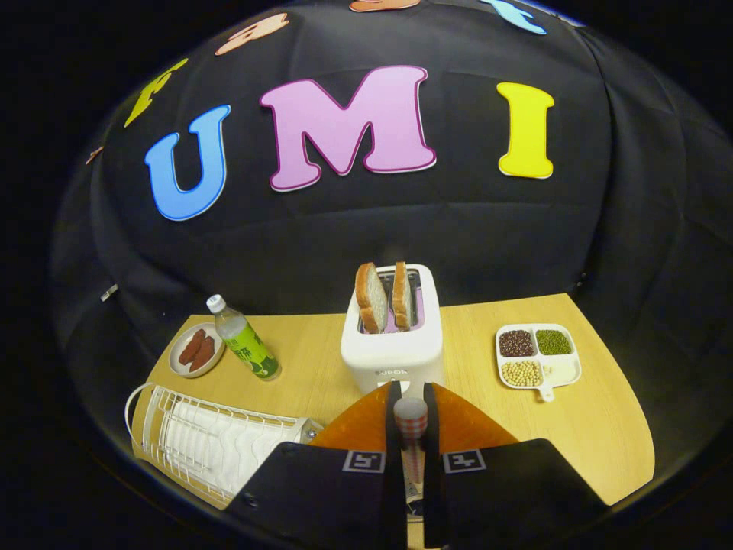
**Question:** Report the depth value at the green bottle at (245,340).
**Answer:** The depth is 382 mm.

**Question:** the camera and the white divided tray at (537,355) less than 180 mm apart?
**Answer:** No

**Question:** Checking: how far is the wooden table at (592,428) from my camera right now?
**Answer:** I'd estimate 179 mm.

**Question:** The white toaster at (394,355) or the point at (488,383), which one's closer?
**Answer:** The closer one is the white toaster at (394,355).

**Question:** What's the range from the camera to the point at (407,171)?
**Answer:** Close to 483 mm.

